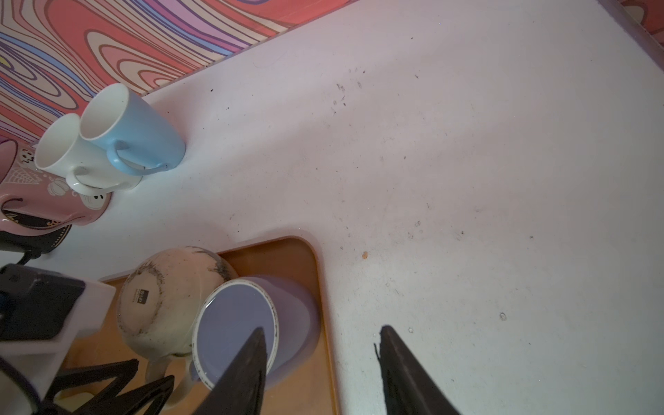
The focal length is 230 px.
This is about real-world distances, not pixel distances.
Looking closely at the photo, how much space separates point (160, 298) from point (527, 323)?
0.319 meters

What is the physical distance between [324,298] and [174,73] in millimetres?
522

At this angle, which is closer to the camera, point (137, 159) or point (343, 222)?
point (343, 222)

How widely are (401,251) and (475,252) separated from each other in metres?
0.068

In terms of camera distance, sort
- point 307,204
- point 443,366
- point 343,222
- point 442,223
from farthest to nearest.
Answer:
point 307,204 → point 343,222 → point 442,223 → point 443,366

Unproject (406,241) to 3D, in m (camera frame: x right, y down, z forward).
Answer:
(0.090, 0.034, 0.245)

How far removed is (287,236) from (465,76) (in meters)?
0.284

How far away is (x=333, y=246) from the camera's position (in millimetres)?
266

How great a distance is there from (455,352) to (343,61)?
0.366m

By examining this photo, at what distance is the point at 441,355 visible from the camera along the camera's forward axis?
0.680 ft

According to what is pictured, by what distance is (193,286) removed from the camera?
0.217 m

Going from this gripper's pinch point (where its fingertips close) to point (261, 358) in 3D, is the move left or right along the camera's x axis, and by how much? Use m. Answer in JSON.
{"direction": "left", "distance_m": 0.022}

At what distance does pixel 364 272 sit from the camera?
0.813 feet

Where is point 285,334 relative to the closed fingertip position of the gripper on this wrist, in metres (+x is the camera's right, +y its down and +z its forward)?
(-0.028, 0.040, 0.082)

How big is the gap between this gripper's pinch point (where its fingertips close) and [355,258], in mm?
164

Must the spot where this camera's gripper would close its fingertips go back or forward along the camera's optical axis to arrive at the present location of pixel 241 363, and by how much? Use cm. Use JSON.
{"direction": "back", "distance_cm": 2.2}

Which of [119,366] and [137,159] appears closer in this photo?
[119,366]

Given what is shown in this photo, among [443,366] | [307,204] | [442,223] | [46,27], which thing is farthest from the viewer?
[46,27]

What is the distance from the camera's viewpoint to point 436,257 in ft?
0.763

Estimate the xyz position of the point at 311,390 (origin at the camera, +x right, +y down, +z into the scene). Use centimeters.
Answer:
(-0.9, 16.6, 22.6)

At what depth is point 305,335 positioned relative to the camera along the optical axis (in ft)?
0.679

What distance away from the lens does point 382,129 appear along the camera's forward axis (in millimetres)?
294

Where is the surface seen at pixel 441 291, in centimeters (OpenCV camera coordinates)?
(11.6, 7.5, 22.3)

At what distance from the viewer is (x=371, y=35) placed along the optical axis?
350mm

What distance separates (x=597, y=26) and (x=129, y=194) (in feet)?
2.205

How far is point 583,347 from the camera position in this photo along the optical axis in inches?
7.24

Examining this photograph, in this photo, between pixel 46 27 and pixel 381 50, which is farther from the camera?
pixel 46 27
